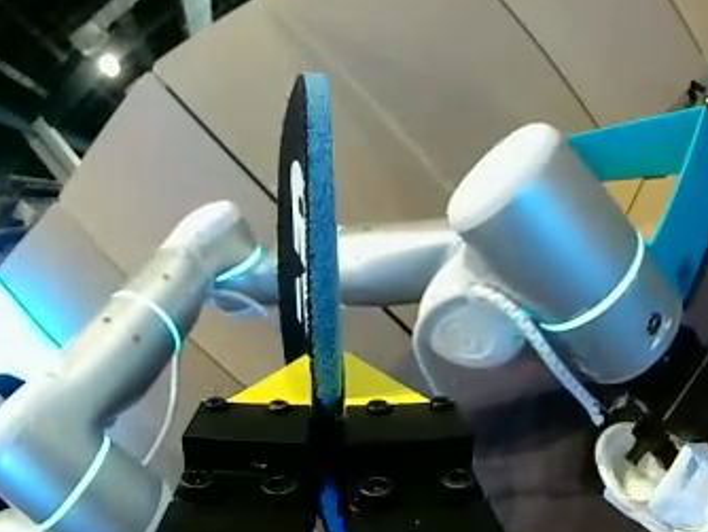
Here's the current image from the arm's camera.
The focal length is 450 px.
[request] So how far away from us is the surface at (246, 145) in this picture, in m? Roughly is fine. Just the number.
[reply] 1.6
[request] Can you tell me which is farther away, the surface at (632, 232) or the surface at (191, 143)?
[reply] surface at (191, 143)
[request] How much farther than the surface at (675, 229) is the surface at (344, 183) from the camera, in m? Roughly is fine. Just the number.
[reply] 1.3
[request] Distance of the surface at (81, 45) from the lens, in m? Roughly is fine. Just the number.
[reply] 4.8
